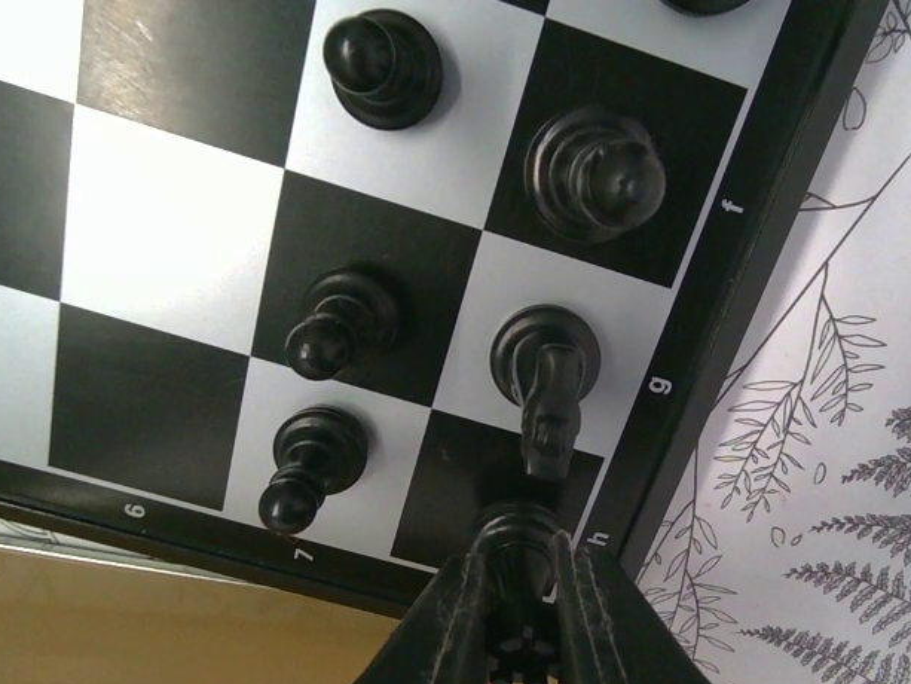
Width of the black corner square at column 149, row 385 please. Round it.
roughly 3 cm
